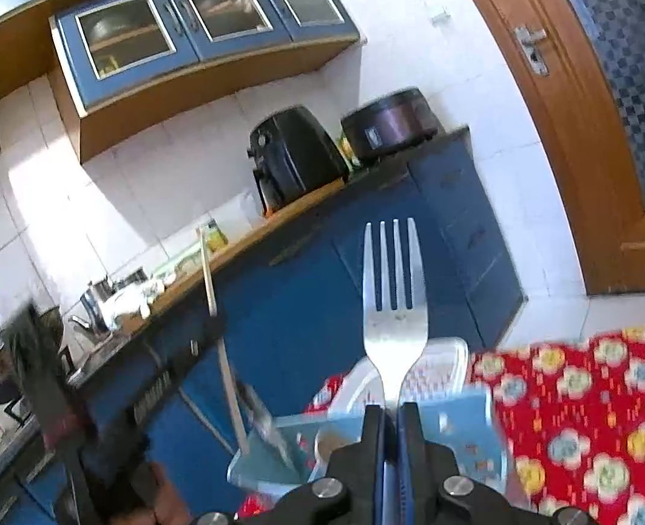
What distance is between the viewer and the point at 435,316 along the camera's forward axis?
107.9 cm

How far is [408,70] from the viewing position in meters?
1.323

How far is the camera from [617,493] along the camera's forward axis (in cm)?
16.9

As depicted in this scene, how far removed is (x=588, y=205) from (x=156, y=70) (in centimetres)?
143.3

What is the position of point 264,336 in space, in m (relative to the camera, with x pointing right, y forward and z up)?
(-0.123, 0.754, -0.150)

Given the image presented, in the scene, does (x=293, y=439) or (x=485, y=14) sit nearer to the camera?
(x=293, y=439)

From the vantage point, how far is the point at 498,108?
1.157 m

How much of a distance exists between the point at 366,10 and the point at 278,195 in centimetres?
89.9

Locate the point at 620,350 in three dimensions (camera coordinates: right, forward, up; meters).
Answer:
(0.313, 0.293, -0.083)

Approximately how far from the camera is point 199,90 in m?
1.122

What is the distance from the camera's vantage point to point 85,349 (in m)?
0.949

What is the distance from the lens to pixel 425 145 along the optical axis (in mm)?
1118

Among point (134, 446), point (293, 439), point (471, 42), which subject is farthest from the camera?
point (471, 42)

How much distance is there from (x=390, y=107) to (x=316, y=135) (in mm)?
271

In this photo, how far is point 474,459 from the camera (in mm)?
206

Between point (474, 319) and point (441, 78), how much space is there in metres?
0.919

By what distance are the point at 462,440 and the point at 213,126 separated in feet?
4.448

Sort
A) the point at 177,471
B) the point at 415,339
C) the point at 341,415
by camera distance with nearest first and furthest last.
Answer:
the point at 415,339
the point at 341,415
the point at 177,471

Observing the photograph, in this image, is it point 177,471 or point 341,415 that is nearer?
point 341,415

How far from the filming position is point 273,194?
1.134 m

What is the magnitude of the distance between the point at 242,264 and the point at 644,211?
1.250 meters

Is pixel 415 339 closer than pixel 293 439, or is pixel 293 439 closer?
pixel 415 339

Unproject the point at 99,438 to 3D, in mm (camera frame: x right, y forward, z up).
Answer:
(-122, 154, -84)
